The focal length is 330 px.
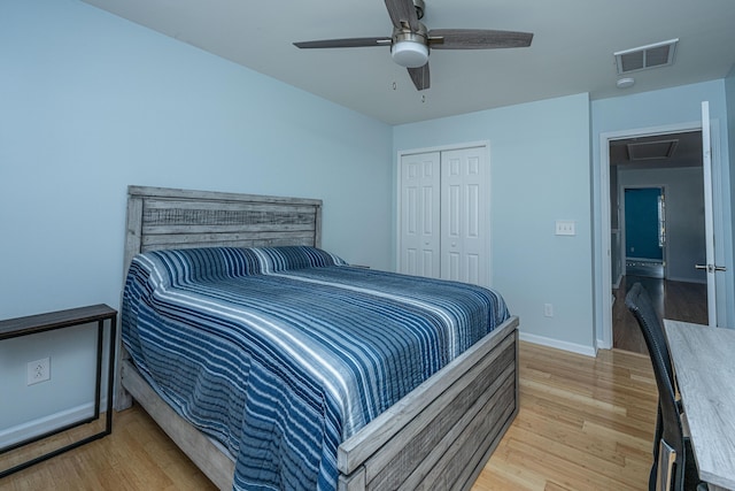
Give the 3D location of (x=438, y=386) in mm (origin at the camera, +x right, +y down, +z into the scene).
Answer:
(267, 533, 1261)

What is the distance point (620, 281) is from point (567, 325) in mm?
4931

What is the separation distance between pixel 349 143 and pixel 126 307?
2.59 metres

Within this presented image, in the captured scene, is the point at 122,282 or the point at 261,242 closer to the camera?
the point at 122,282

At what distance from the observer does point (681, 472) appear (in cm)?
85

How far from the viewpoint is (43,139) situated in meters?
1.82

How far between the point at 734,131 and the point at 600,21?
1.61 meters

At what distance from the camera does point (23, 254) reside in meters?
1.77

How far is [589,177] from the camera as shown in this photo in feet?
10.1

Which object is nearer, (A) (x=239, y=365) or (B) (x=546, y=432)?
(A) (x=239, y=365)

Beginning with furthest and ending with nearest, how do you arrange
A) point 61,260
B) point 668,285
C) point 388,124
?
point 668,285 → point 388,124 → point 61,260

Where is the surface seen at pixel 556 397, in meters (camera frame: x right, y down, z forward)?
(1.30, 1.04, 2.29)

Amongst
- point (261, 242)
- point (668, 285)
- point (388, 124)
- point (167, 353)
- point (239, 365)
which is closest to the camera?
point (239, 365)

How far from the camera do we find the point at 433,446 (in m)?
1.24

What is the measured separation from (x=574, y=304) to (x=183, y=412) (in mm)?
3234

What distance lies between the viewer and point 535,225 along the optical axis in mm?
3354

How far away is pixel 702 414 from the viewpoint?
0.78 m

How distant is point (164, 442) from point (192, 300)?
2.81 ft

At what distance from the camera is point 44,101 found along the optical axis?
1824 millimetres

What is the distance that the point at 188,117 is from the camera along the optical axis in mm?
2408

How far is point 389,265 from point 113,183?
3.01m

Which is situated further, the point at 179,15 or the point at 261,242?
the point at 261,242

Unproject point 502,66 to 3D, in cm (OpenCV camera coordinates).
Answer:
(105, -140, 261)
